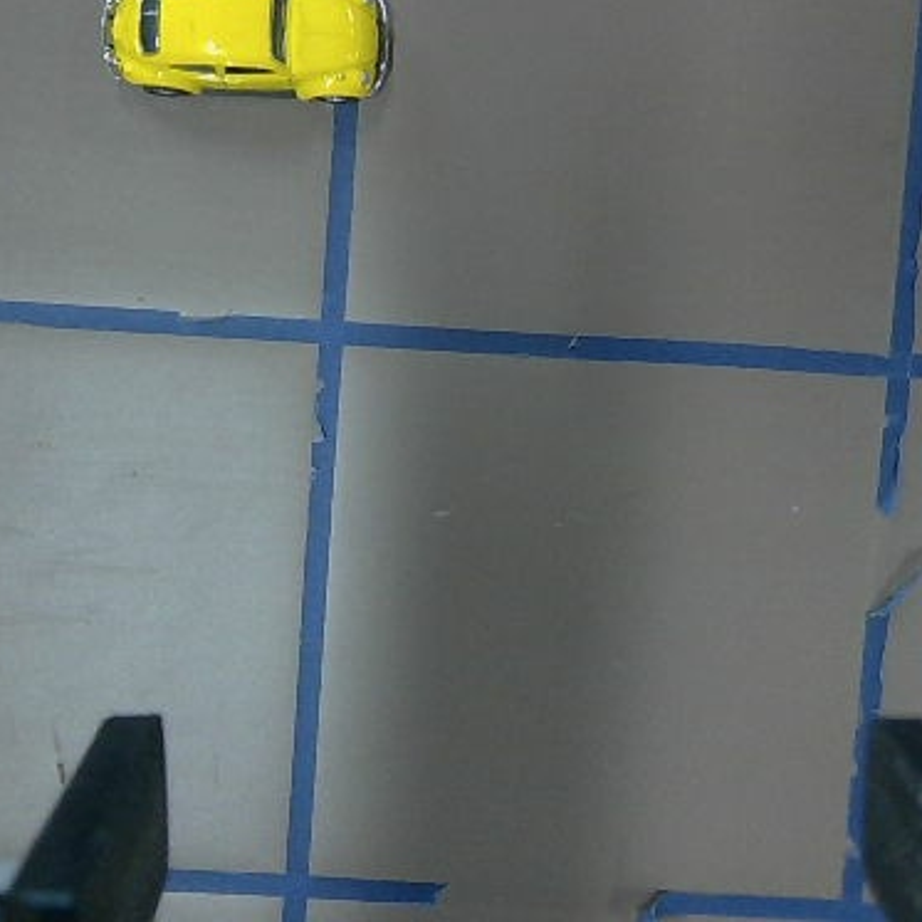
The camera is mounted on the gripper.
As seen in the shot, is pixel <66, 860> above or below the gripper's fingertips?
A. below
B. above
A

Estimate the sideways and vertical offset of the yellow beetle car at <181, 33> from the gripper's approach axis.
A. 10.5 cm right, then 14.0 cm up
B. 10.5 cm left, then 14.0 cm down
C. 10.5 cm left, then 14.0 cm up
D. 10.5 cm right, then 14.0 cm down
C

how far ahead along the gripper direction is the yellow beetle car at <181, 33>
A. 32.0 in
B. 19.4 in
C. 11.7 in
C

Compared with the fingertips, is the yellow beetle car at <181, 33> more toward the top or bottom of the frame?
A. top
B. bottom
A

